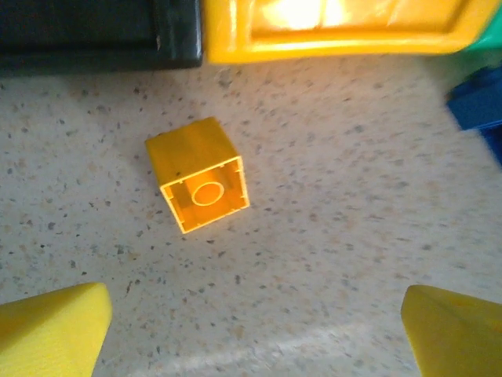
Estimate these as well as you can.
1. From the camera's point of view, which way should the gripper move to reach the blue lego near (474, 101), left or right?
Right.
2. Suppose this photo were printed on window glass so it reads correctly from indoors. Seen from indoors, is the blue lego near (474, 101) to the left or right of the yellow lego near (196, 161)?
Right.
